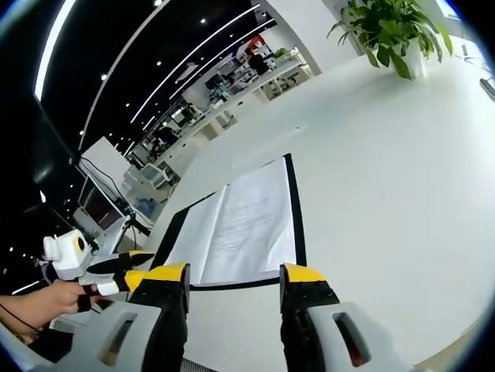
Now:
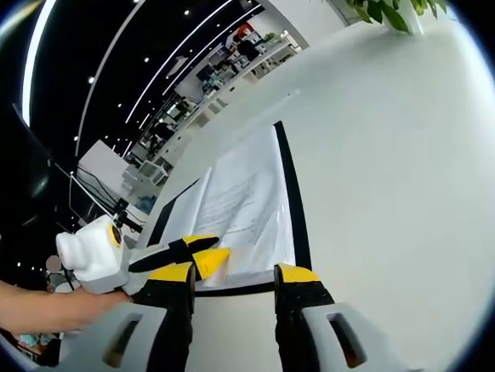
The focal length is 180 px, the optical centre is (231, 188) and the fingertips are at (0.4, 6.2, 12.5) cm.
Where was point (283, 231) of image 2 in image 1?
[289, 241]
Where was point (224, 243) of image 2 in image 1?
[240, 249]
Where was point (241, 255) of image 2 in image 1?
[254, 258]
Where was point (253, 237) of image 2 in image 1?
[265, 245]
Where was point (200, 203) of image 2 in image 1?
[217, 216]
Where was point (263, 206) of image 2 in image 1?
[273, 223]
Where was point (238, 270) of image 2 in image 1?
[246, 269]
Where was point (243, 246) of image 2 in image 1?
[254, 251]
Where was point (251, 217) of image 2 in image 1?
[263, 231]
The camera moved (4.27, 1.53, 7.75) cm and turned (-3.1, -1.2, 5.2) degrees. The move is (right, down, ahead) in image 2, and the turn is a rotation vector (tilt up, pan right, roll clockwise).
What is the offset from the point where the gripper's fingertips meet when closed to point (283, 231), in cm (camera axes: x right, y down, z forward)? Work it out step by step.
Match in image 1: (289, 241)
Lens distortion: too large to triangulate
Depth by eye ≈ 17.0 cm
Right of the camera ≈ 5.2 cm
Down from the camera ≈ 4.3 cm
Offset = (right, down, depth) - fingertips = (5.2, 4.3, 17.0) - (0.4, 6.2, 12.5) = (4.8, -1.9, 4.5) cm
Is that point where the fingertips would close? no
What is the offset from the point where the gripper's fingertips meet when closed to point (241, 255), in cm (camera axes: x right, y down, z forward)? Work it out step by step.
Match in image 1: (254, 258)
Lens distortion: too large to triangulate
Depth by eye ≈ 19.1 cm
Right of the camera ≈ 1.1 cm
Down from the camera ≈ 7.5 cm
Offset = (right, down, depth) - fingertips = (1.1, 7.5, 19.1) - (0.4, 6.2, 12.5) = (0.7, 1.3, 6.6) cm
Is that point where the fingertips would close? no
